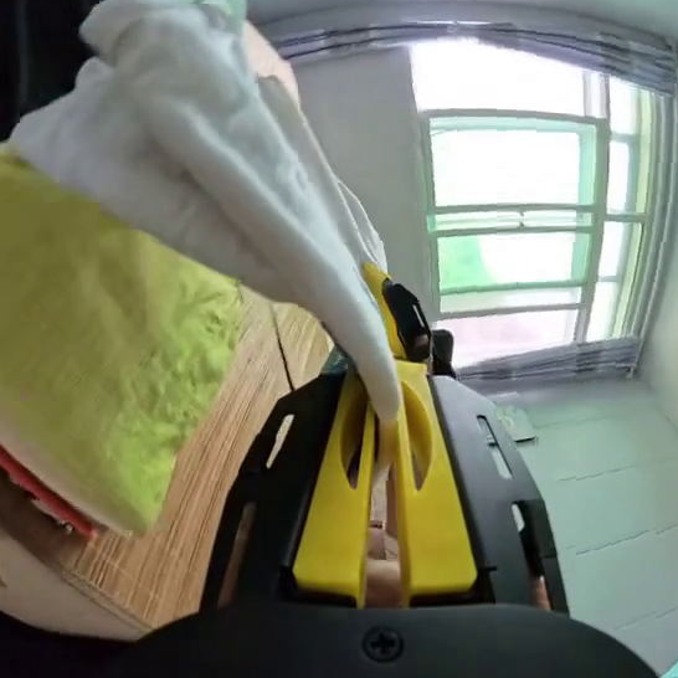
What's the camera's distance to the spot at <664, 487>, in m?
about 2.176 m
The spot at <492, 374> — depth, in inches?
about 144.6 in
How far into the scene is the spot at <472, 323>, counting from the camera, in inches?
about 142.1 in
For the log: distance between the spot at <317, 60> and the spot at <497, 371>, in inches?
about 140.3 in
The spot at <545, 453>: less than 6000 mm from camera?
yes
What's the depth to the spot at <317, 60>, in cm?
about 246.1 cm
